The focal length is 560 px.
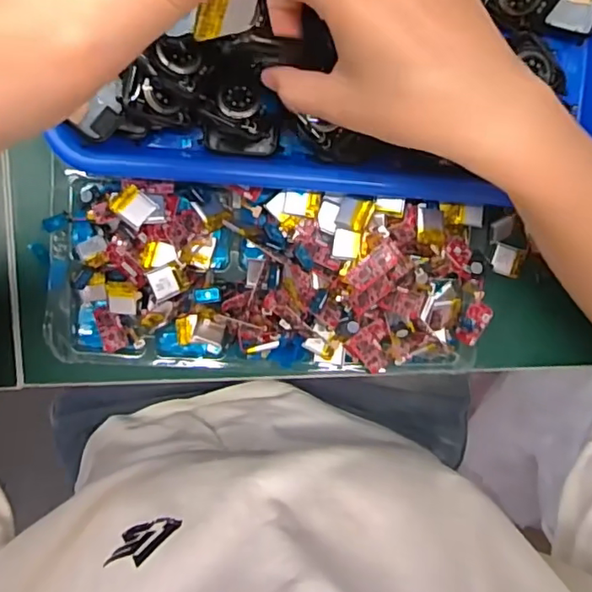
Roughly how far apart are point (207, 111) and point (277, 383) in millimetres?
279

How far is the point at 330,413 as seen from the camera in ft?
1.648

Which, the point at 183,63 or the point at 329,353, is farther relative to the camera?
the point at 329,353

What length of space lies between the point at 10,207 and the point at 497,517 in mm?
332

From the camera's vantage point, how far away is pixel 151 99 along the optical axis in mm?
297

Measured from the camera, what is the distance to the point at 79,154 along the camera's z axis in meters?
0.298

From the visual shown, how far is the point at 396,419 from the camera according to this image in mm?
551

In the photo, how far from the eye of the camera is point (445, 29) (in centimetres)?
22.2

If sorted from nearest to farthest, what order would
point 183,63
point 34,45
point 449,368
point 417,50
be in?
point 34,45 → point 417,50 → point 183,63 → point 449,368

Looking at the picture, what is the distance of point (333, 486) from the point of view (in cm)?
31.9

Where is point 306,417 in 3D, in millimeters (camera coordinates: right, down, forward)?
(9, 106, 490)

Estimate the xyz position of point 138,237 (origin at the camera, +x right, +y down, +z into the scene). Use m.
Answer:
(-0.091, -0.034, 0.325)

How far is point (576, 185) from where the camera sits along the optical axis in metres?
0.249

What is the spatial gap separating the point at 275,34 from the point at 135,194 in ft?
0.371

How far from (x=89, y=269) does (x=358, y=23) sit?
0.652 ft

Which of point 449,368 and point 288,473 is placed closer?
point 288,473

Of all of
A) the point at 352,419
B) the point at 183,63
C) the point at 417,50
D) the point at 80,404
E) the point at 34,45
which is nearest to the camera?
the point at 34,45

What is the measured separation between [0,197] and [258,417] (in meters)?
0.267

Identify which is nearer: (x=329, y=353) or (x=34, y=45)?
(x=34, y=45)

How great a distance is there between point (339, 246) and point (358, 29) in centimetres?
12.9

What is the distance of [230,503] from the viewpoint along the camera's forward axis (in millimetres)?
289

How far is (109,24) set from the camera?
0.123 m

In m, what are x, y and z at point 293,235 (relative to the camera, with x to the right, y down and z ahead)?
(-0.002, -0.036, 0.336)
